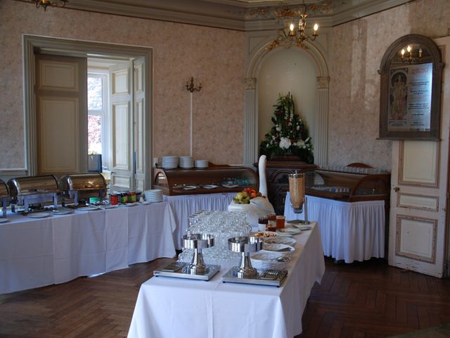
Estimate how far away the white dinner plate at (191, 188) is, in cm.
615.0
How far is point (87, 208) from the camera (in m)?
4.78
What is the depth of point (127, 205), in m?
5.21
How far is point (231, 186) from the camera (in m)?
6.53
